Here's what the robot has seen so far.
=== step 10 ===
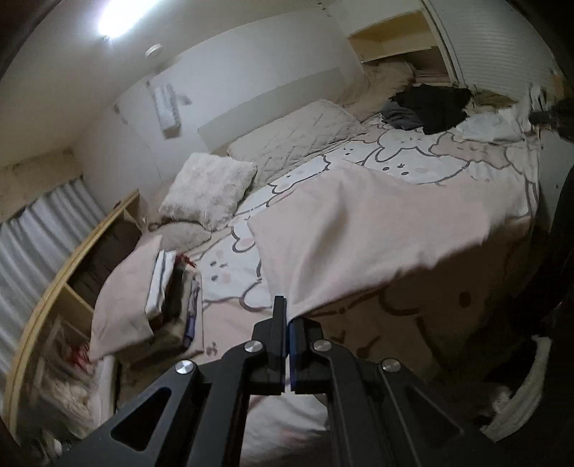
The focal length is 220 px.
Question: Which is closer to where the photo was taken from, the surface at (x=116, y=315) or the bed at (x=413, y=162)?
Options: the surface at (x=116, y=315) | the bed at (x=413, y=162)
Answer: the surface at (x=116, y=315)

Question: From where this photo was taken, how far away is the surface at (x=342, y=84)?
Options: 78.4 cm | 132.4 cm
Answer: 132.4 cm

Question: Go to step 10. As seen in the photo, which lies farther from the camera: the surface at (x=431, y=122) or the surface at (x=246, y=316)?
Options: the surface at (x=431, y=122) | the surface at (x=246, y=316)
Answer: the surface at (x=431, y=122)

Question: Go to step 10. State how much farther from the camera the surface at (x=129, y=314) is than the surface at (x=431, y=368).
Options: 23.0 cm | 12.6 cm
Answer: 12.6 cm

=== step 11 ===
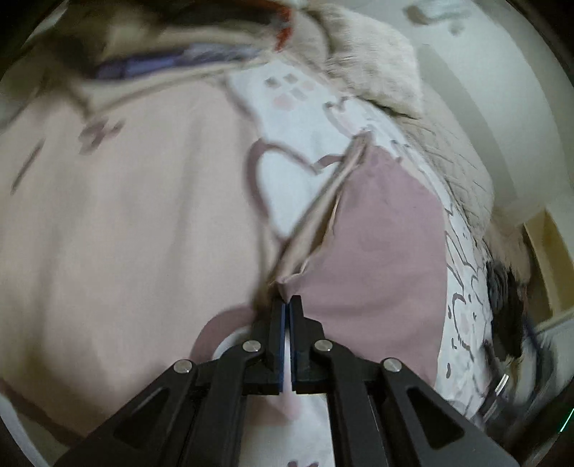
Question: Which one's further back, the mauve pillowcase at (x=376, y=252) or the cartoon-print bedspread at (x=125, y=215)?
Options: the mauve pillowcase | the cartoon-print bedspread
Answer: the mauve pillowcase

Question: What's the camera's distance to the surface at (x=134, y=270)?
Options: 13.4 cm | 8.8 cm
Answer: 8.8 cm

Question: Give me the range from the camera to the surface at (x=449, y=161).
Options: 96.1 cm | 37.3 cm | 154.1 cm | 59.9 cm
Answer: 59.9 cm

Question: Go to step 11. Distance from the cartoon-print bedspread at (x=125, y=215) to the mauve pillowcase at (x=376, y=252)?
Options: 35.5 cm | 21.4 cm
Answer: 21.4 cm

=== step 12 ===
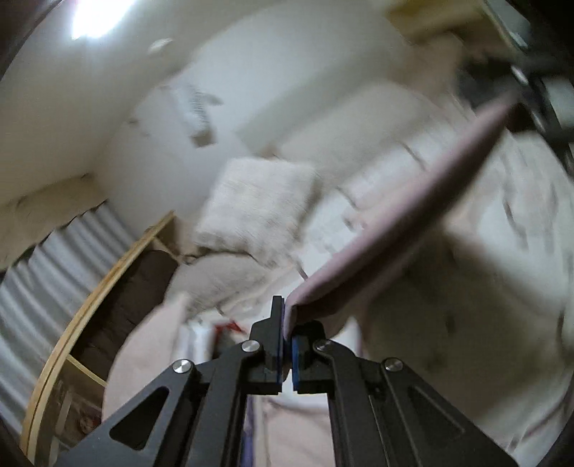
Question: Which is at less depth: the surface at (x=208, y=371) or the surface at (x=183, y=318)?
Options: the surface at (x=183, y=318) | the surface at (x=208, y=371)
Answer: the surface at (x=208, y=371)

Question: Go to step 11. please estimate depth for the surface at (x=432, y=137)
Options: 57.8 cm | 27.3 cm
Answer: 57.8 cm

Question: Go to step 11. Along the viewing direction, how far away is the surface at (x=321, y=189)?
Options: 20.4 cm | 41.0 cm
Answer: 20.4 cm

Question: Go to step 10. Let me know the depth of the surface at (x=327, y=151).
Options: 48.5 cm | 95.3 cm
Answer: 95.3 cm

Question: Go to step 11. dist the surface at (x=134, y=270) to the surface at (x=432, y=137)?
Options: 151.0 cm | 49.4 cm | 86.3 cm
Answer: 86.3 cm

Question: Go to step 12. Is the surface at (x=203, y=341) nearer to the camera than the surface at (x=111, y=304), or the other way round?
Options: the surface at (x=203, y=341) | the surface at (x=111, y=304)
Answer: the surface at (x=203, y=341)

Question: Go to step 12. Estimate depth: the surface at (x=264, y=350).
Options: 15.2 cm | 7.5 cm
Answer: 7.5 cm

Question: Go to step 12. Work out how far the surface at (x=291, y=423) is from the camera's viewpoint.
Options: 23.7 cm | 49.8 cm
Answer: 23.7 cm

